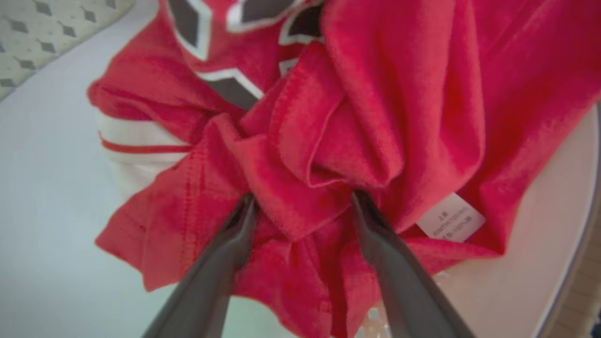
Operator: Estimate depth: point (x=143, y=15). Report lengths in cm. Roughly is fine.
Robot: Around 12 cm.
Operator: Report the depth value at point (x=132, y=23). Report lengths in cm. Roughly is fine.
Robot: Maybe 11 cm.
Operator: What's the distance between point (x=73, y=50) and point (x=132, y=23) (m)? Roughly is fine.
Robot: My estimate is 0.03 m.
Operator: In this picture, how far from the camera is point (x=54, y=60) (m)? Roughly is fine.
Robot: Its depth is about 0.10 m.
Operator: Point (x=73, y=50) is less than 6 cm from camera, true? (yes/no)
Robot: No
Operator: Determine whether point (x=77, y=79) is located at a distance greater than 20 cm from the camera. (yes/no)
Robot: No
